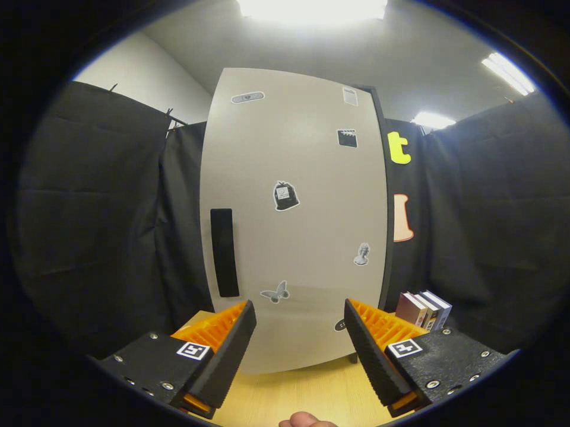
Question: From the camera, how far is the surface at 195,152? (in cm)
Answer: Depth: 102.3 cm.

Question: Depth reading at the surface at 401,236? (in cm)
Answer: Somewhere near 92.0 cm.

Question: Tell me how far into the scene the surface at 440,278 sits, measured from the camera. (in cm)
Answer: About 77.2 cm from the camera.

